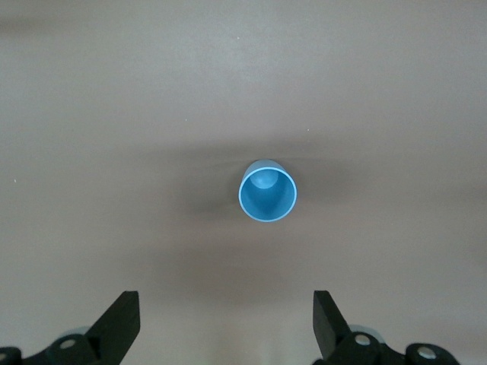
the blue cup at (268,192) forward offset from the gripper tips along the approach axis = 33.4cm
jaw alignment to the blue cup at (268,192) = right: 4.7cm, up: 2.3cm
